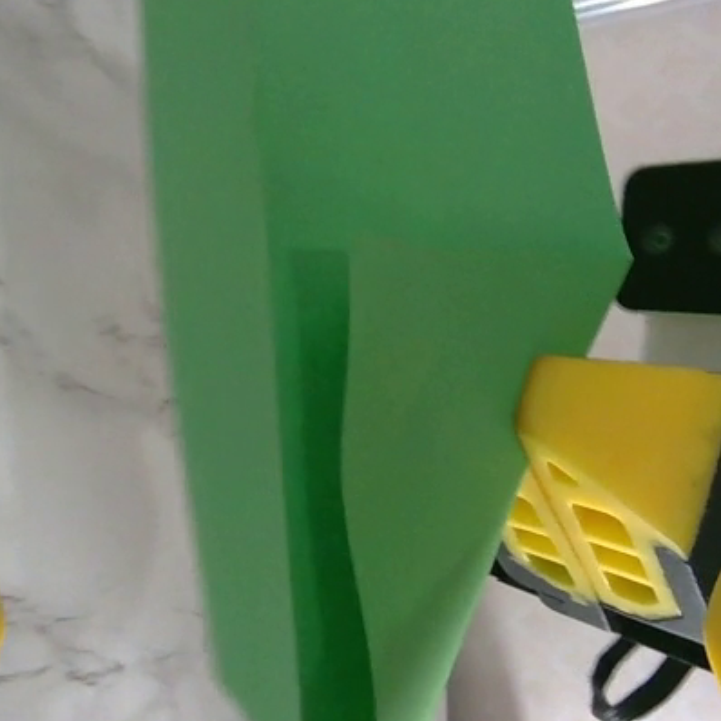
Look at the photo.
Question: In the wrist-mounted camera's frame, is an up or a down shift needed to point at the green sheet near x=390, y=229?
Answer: up

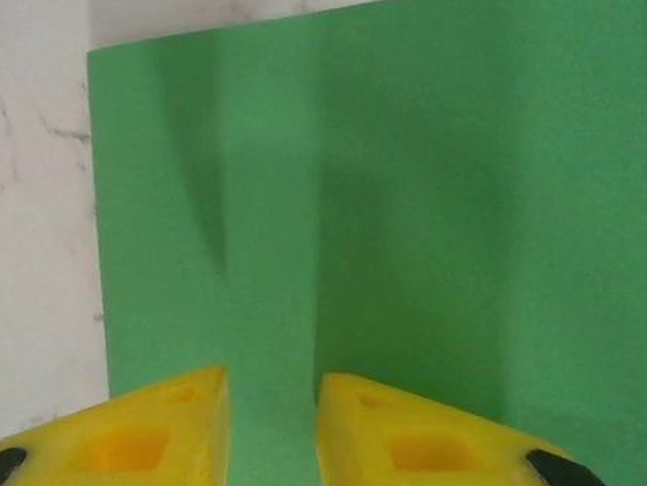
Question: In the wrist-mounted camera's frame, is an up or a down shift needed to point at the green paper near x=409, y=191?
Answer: up

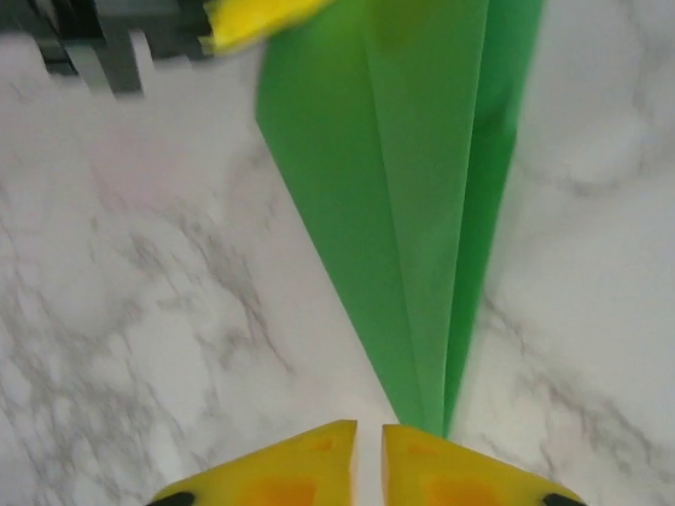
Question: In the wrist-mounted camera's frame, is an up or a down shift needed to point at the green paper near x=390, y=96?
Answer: up

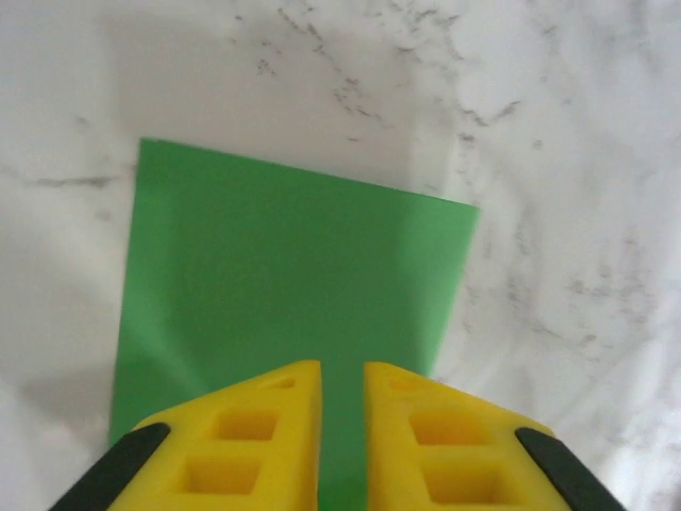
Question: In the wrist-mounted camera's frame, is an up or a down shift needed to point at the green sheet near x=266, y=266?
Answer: up

